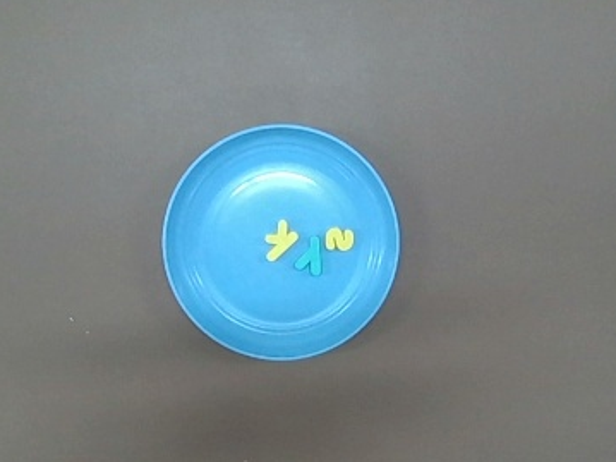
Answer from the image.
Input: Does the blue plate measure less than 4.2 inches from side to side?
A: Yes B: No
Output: B
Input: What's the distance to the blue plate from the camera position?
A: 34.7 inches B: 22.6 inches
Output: B
